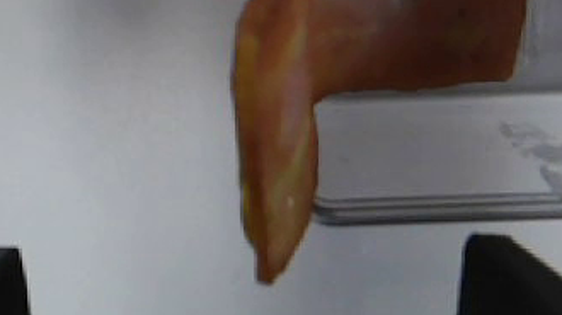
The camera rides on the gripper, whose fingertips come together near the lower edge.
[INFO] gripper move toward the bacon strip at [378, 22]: Right: 3cm, up: 2cm, forward: 8cm
